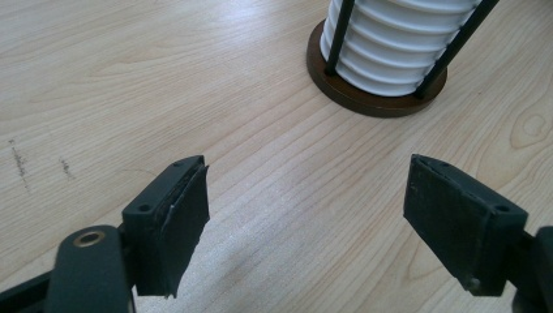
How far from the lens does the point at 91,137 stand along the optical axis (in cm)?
17.8

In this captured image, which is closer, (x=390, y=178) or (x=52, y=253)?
(x=52, y=253)

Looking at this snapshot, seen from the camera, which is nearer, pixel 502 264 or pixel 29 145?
pixel 502 264

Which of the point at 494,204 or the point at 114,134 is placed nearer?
the point at 494,204

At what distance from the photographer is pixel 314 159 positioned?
0.180 metres

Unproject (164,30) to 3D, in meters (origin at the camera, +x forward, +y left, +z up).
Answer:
(0.230, 0.091, 0.103)

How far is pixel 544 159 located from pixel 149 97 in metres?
0.272

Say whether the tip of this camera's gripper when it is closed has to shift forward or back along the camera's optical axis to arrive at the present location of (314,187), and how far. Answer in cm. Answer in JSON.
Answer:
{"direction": "forward", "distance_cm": 5.7}

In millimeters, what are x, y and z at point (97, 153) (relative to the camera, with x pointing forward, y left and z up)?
(173, 111, 2)

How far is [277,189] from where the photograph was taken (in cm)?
16.9

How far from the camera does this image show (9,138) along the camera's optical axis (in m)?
0.175

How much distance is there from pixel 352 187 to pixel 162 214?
0.128 metres

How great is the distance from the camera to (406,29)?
0.501 feet

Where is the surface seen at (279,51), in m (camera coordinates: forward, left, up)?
(0.226, -0.002, 0.084)

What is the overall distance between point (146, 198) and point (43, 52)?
0.219 meters

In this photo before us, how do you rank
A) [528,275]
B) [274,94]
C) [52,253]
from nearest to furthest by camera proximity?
1. [528,275]
2. [52,253]
3. [274,94]

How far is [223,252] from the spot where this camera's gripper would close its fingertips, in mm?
68

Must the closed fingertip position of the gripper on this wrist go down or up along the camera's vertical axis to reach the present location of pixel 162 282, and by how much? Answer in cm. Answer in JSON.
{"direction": "down", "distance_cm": 2.3}

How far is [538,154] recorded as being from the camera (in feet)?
0.627

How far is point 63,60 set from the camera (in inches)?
8.20

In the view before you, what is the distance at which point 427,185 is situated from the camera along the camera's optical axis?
8.7 cm

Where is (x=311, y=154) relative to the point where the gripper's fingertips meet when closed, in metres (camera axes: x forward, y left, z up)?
(0.068, -0.012, 0.009)

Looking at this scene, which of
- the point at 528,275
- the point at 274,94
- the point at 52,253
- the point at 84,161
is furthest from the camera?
the point at 274,94

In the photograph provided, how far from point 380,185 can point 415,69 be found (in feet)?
0.252

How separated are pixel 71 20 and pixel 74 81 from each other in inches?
2.77

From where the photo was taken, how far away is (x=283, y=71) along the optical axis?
21.6 centimetres

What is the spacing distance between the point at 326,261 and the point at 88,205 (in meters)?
0.135
